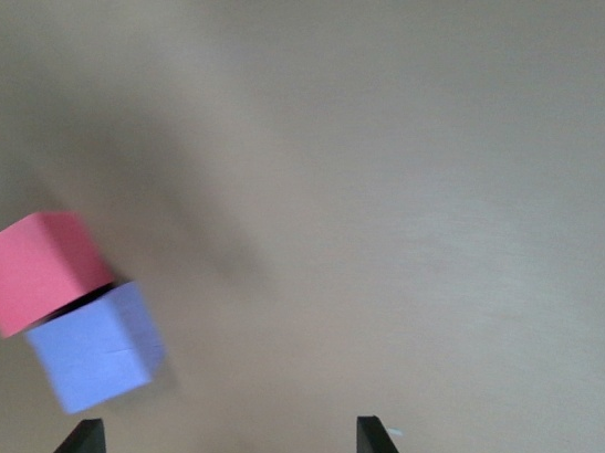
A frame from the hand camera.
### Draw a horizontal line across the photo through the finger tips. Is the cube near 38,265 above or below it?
above

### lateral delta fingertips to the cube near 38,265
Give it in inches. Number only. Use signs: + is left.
+5.1

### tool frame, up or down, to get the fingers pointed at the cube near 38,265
up

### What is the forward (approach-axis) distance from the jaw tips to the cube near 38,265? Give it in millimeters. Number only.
113

